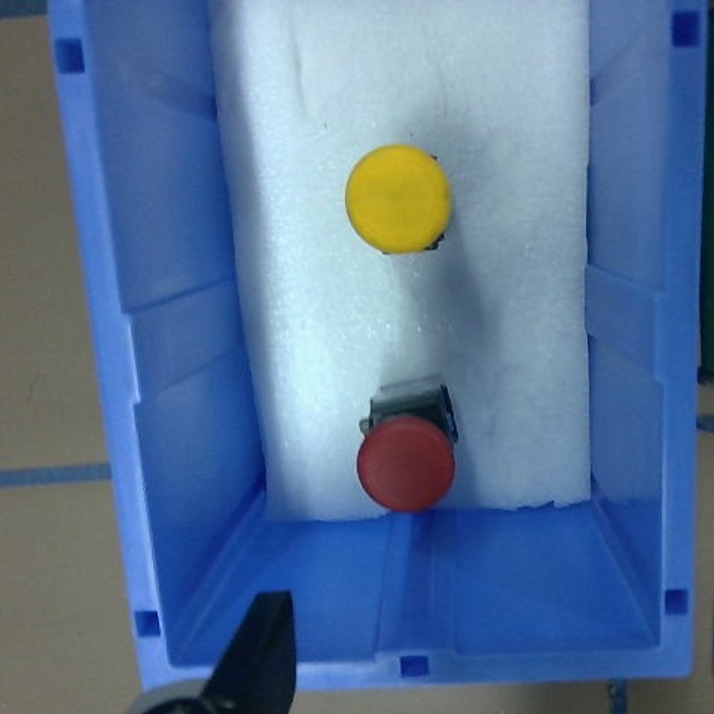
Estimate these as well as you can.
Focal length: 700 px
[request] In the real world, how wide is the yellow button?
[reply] 0.037 meters.
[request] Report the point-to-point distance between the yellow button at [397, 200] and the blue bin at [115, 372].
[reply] 0.114 meters.
